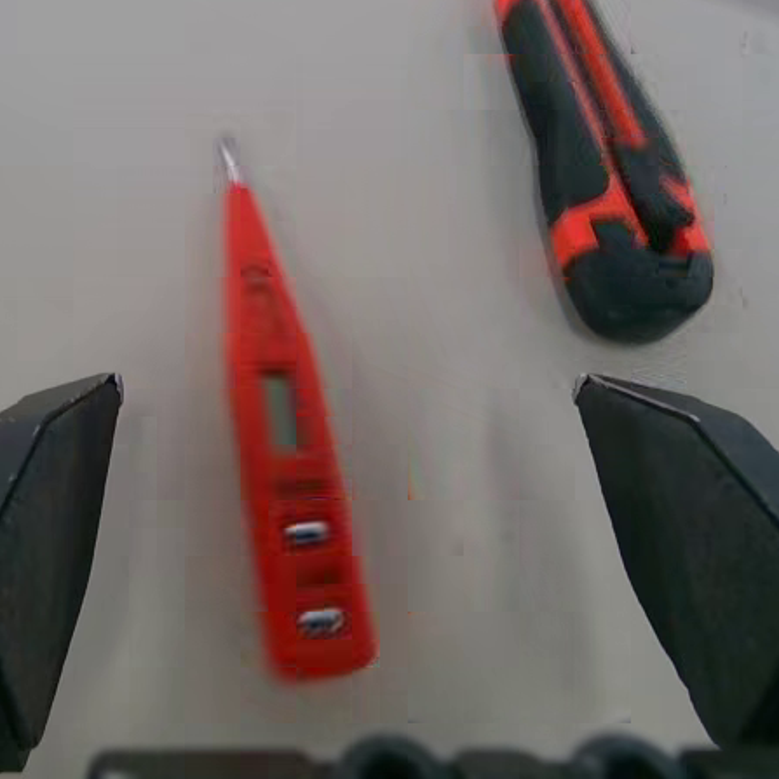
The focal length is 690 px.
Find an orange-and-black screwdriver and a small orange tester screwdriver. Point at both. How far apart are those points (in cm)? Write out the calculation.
Orange-and-black screwdriver: pixel (631, 248), depth ≈ 17.0 cm
Small orange tester screwdriver: pixel (318, 621), depth ≈ 11.2 cm
Difference across the image ≈ 10.6 cm
Depth difference = 17.0 - 11.2 = 5.8 cm
Distance = sqrt(difference across the image^2 + depth difference^2) = sqrt(10.6^2 + 5.8^2) = 12.1 cm
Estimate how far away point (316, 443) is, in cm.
12.6
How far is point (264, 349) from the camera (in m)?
0.134
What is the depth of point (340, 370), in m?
0.148
